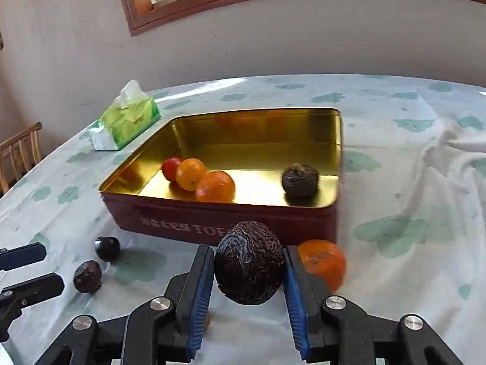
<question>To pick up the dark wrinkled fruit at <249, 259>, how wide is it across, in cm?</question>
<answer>3.0 centimeters</answer>
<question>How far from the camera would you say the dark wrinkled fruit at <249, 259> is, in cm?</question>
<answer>10.3 centimeters</answer>
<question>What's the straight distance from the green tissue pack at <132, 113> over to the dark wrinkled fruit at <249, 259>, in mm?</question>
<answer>464 millimeters</answer>
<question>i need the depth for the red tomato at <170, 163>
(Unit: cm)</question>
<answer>30.8 centimeters</answer>
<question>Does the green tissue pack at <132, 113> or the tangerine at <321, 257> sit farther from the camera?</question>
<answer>The green tissue pack</answer>
